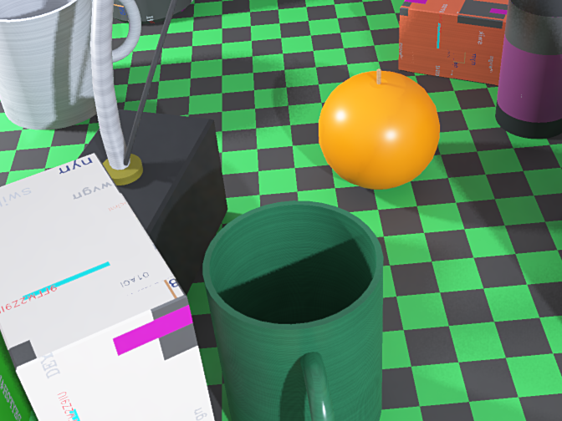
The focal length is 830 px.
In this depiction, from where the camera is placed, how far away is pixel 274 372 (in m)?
0.370

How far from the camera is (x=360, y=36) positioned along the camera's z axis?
735 millimetres

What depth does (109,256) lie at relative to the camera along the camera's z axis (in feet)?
1.040

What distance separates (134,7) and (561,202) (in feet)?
1.195

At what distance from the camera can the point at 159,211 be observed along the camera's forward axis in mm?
459

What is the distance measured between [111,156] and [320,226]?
0.140 m

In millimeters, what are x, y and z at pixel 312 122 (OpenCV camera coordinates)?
(24, -68, 644)

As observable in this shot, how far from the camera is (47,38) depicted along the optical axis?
0.613 meters

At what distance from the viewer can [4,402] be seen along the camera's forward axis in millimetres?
421

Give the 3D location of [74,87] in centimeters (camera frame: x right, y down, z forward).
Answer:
(-15.9, -9.5, 64.7)

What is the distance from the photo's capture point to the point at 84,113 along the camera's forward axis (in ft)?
2.182

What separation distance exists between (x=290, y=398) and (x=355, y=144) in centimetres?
20.4

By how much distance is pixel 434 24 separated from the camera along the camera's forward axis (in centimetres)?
64.9

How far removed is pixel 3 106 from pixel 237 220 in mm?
348

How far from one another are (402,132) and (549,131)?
14.0 cm

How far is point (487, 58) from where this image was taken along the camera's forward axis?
65.0 centimetres

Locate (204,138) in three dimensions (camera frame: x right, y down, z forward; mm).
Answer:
(-47, -44, 510)

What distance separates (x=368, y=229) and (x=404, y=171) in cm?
16.0
